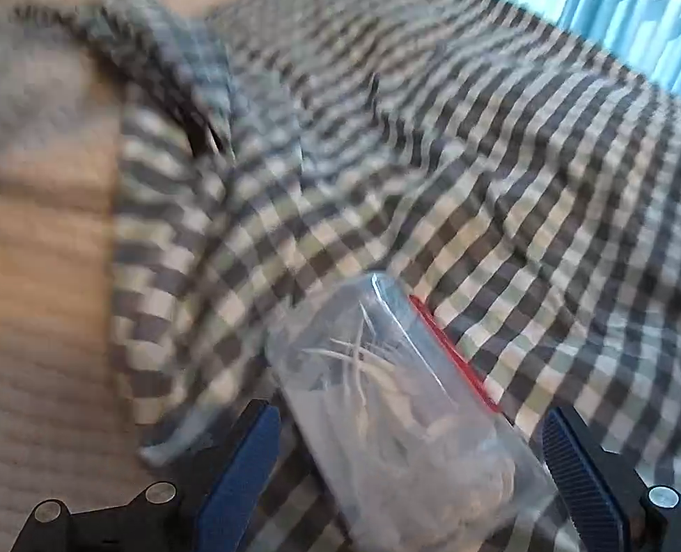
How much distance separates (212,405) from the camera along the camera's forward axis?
135 mm

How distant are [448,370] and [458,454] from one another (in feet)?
0.09

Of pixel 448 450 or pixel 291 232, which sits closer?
pixel 448 450

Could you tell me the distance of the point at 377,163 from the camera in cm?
24.5

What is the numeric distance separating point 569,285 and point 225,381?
0.532 ft

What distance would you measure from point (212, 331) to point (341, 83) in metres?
0.26

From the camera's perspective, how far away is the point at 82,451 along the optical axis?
0.11m

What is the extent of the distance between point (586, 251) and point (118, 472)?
0.23 metres

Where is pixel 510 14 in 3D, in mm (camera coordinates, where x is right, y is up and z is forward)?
(171, 290, 381)

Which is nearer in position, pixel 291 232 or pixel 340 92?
pixel 291 232

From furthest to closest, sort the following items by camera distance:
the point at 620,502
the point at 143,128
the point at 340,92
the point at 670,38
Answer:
the point at 670,38
the point at 340,92
the point at 143,128
the point at 620,502

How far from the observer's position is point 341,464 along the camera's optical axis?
0.379ft

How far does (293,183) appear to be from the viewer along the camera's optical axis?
0.19 m

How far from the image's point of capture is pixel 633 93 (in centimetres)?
28.7

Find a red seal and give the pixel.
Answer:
[457,357]

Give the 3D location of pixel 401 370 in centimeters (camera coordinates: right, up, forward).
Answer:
(1.8, -2.8, 12.4)

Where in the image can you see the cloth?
(553,175)

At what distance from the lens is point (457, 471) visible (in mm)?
106

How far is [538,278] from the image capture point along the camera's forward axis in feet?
0.63
